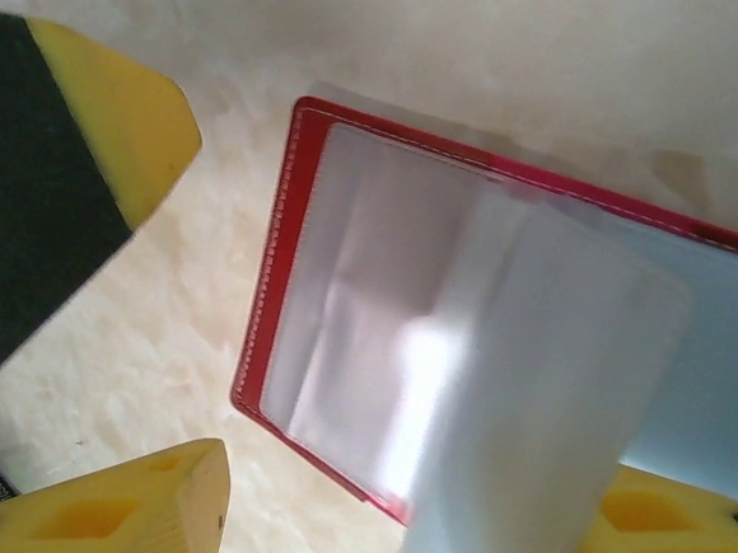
<question>Distance of the spot at (14, 430) from the lens? (Unit: cm) Answer in JSON.</question>
<answer>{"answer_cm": 29.2}</answer>
<question>Distance of the card holder near (271, 281) from the lens? (Unit: cm) Answer in JSON.</question>
<answer>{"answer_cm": 16.2}</answer>
<question>Distance of the spot at (26, 468) from the lens? (Unit: cm) Answer in JSON.</question>
<answer>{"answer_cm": 29.4}</answer>
<question>Distance of the spot at (400, 52) from the lens? (Unit: cm) Answer in JSON.</question>
<answer>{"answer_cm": 12.6}</answer>
